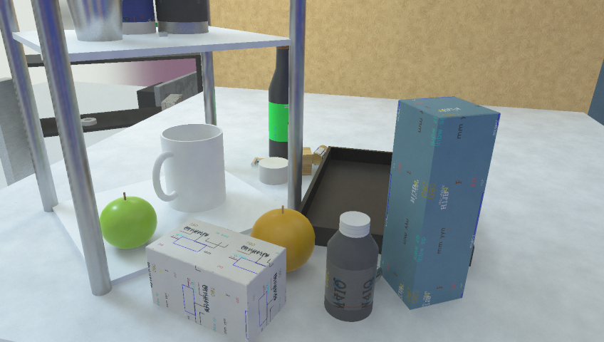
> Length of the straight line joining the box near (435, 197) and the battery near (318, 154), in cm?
42.8 cm
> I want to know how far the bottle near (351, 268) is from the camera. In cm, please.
41.3 cm
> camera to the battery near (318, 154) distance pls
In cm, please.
82.0 cm
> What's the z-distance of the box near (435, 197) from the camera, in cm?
40.7 cm
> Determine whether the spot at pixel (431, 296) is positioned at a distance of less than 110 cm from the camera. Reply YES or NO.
YES
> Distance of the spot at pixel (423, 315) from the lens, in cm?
44.9 cm
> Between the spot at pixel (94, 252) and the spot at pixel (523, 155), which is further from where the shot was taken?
The spot at pixel (523, 155)
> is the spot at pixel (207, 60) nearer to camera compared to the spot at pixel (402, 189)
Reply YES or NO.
NO
